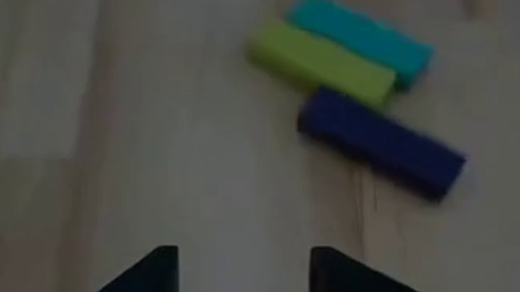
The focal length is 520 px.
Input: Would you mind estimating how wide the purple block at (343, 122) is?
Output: 23 millimeters
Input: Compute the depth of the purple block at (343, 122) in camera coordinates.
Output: 247 millimeters
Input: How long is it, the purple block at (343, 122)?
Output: 76 millimeters
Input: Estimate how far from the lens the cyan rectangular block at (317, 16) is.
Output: 278 millimeters
